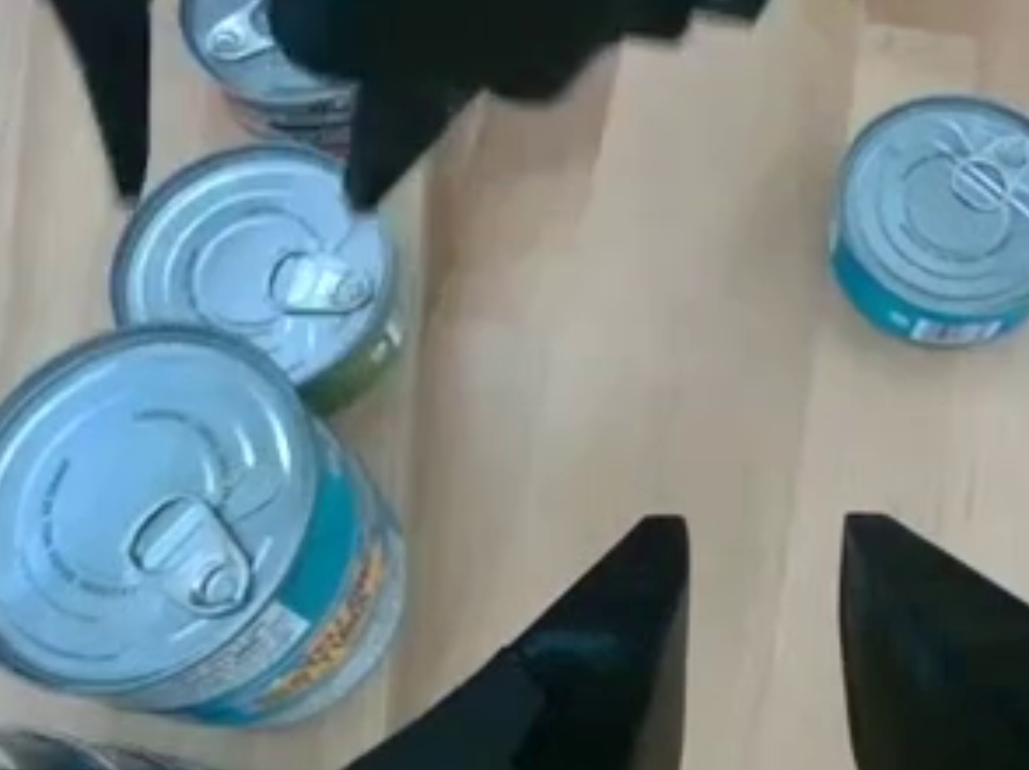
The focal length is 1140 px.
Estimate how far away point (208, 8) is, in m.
0.355
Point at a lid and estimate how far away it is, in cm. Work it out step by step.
Position in the image: (253, 257)
Edges: (137, 211), (389, 295)
Apparent size = √((389 − 137)² + (295 − 211)²) = 266 px
True size ≈ 8.3 cm
Depth = focal length × true size / apparent size = 1140 × 8.3 / 266 = 35.6 cm
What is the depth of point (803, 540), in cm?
38.1
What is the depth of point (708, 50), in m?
0.451
